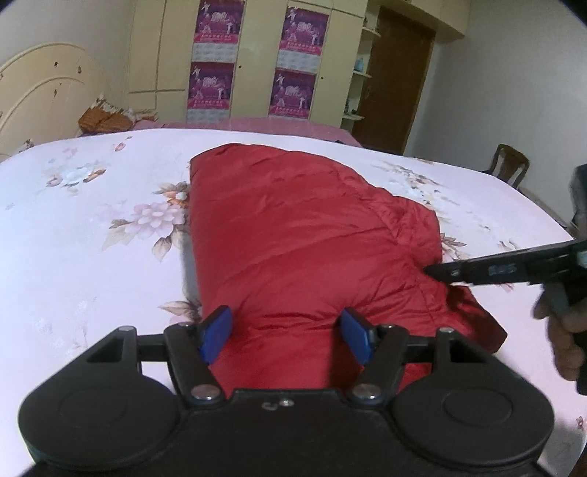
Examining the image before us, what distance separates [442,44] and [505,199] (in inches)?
123.23

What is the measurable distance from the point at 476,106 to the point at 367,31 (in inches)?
54.71

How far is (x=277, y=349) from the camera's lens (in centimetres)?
12.7

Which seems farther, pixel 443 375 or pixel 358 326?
pixel 358 326

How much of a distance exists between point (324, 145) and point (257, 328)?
0.622 meters

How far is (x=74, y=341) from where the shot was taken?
0.474 feet

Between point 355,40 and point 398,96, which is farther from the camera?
point 398,96

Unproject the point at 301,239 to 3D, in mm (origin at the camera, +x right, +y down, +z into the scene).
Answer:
(9, -7, 180)

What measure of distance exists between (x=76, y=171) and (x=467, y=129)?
3.234 meters

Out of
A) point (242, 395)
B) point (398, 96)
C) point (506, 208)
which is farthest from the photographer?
point (398, 96)

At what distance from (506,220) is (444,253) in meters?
0.408

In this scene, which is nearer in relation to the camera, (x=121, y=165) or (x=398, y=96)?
(x=121, y=165)

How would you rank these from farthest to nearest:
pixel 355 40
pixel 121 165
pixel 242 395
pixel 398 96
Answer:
1. pixel 398 96
2. pixel 355 40
3. pixel 121 165
4. pixel 242 395

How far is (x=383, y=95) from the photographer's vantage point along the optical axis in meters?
2.794

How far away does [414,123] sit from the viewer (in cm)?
310.0

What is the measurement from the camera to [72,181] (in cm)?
32.2

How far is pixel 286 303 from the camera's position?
0.455 feet

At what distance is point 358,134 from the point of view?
10.096 ft

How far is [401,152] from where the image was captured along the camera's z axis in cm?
334.9

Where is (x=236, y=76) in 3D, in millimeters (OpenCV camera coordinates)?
(-469, -1565, 2080)

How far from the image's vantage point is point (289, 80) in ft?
7.203

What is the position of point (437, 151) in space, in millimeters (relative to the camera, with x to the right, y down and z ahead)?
(1819, -1207, 2840)

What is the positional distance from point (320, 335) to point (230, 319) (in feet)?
0.148
